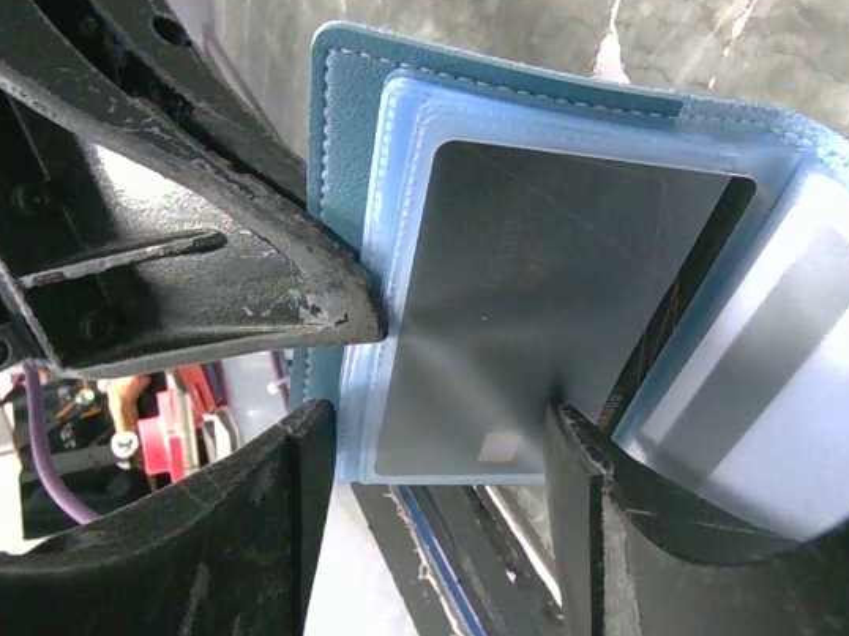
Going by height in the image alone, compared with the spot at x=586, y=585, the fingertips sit higher.
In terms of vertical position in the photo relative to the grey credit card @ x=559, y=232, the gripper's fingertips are further down.
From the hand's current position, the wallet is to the right.
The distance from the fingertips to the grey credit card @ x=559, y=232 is 5 centimeters.
